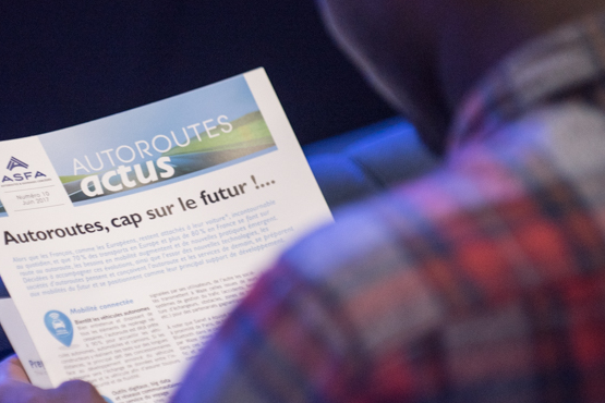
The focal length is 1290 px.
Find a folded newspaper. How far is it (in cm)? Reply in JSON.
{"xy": [137, 245], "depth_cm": 82.7}
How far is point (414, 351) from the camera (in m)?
0.56
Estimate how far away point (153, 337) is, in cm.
82.0
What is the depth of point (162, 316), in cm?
82.1
